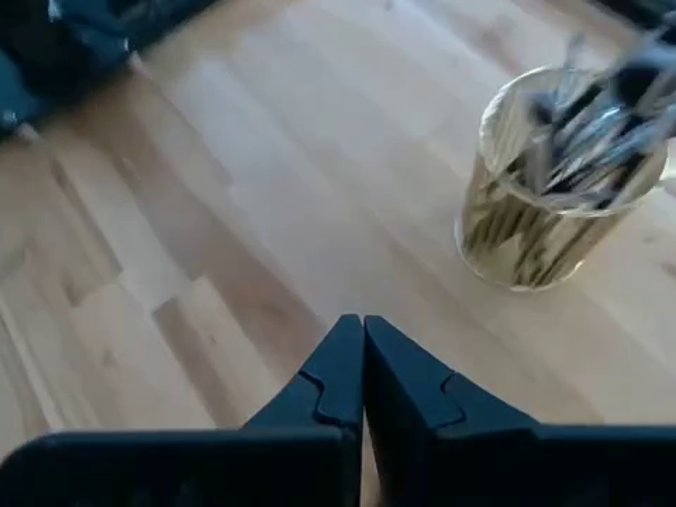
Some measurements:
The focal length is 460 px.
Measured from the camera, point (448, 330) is 274mm away.
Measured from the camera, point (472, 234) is 268mm away.
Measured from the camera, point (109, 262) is 319mm away.
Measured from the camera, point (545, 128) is 208mm away.
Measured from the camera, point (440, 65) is 353mm away.
